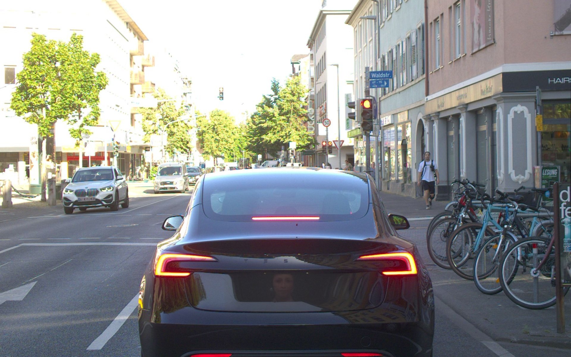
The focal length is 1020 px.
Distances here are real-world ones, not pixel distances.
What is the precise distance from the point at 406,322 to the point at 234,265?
1026mm

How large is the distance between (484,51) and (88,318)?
75.0 feet

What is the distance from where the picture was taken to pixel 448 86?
121ft

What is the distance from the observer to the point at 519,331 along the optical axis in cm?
896

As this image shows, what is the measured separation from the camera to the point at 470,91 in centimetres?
3281

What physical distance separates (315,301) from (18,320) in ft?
16.1

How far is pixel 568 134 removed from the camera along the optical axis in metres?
30.9

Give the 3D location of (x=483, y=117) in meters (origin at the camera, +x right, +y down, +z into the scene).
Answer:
(6.32, -1.79, 32.26)

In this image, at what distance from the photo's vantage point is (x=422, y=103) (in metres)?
43.3

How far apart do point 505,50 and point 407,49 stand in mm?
19844

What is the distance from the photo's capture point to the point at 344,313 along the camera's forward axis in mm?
5591

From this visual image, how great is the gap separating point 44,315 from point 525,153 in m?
19.2

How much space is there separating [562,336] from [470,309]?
1781mm

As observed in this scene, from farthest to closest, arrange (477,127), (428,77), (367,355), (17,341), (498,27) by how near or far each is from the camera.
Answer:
1. (428,77)
2. (477,127)
3. (498,27)
4. (17,341)
5. (367,355)

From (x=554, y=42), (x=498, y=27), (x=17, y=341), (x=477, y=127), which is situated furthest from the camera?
(x=477, y=127)

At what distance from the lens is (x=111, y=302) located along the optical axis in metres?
11.2

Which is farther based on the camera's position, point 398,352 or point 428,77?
point 428,77

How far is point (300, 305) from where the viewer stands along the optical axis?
18.8 ft

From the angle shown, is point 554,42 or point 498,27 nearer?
point 554,42

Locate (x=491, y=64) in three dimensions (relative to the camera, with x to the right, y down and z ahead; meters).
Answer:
(6.14, -3.25, 30.12)

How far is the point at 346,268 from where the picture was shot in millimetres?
5675

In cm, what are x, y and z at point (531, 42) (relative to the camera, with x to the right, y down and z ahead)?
(660, -349, 2709)

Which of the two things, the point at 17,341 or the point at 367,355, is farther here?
the point at 17,341
